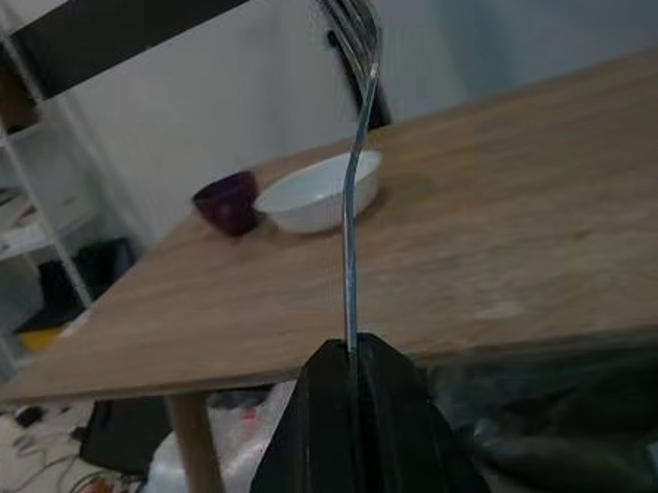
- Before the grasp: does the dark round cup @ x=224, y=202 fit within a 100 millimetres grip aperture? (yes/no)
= yes
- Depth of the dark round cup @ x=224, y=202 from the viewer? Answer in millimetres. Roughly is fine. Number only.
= 717
